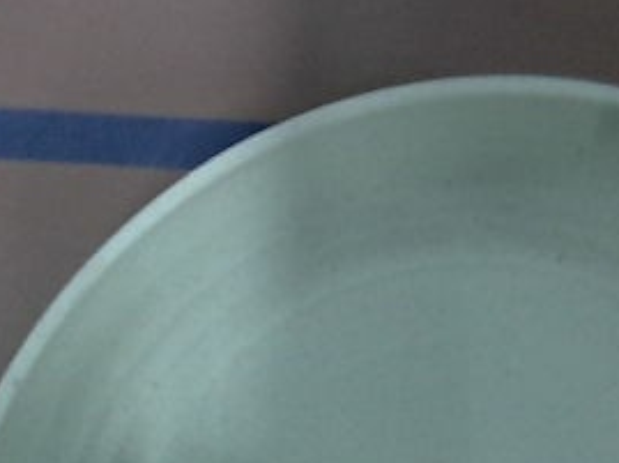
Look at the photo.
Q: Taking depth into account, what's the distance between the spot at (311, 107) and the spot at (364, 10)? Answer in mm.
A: Somewhere around 22 mm.
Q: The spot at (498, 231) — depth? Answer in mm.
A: It's 207 mm away.
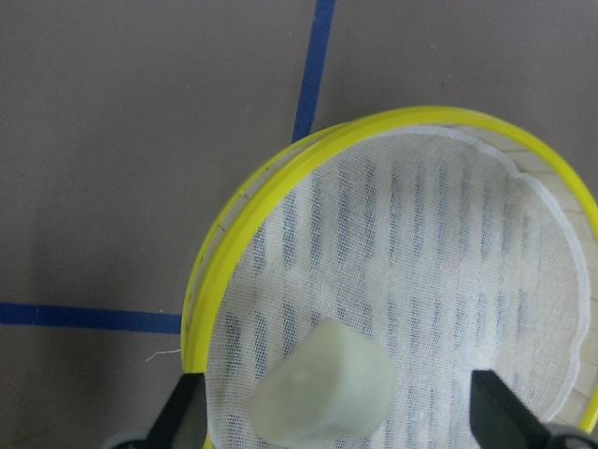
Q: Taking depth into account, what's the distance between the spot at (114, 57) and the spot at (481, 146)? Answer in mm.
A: Somewhere around 180 mm.
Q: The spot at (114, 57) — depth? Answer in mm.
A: It's 198 mm away.
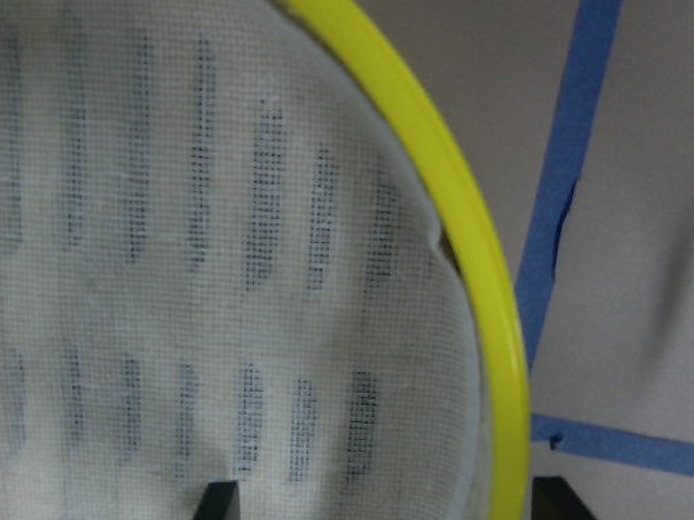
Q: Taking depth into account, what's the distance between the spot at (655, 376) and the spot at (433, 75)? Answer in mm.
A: Somewhere around 99 mm.
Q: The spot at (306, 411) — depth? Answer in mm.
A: It's 147 mm away.
